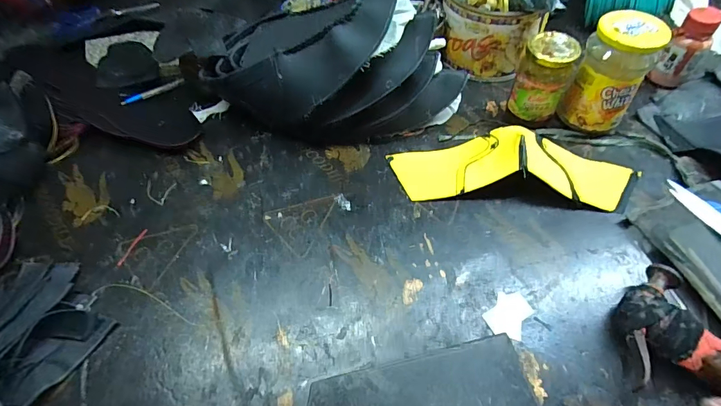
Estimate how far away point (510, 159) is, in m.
0.450
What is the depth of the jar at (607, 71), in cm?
48.7
